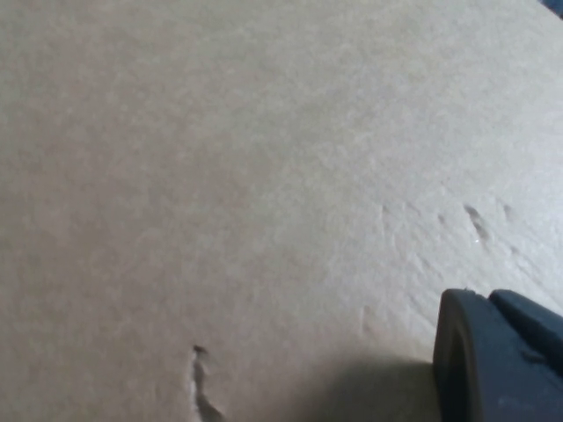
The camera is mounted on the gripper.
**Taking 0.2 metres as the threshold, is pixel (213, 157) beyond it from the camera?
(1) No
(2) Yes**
1

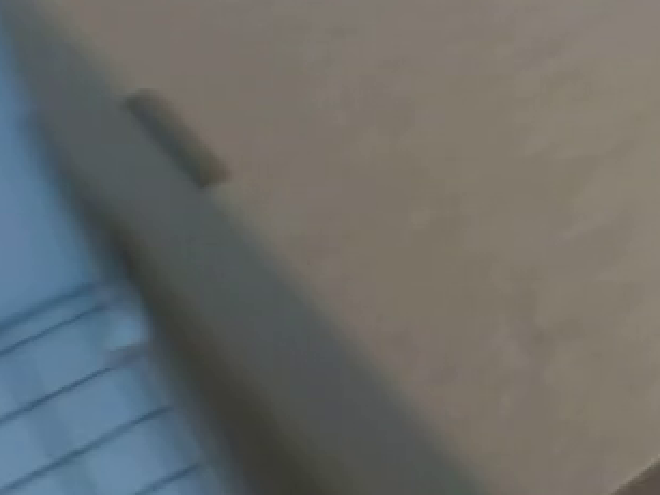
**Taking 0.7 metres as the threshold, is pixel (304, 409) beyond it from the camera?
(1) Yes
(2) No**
2

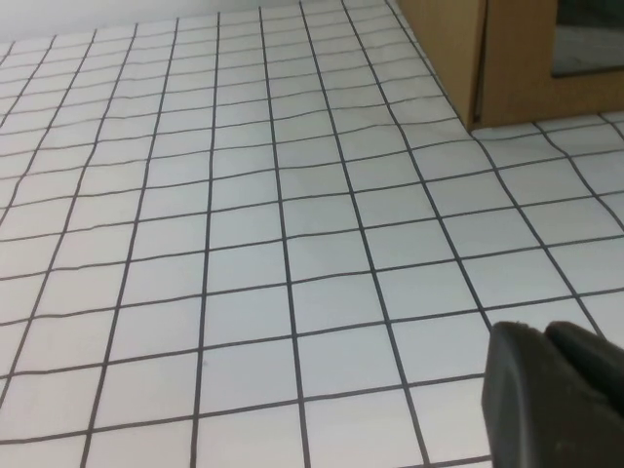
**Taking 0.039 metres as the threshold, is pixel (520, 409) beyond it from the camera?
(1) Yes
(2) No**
1

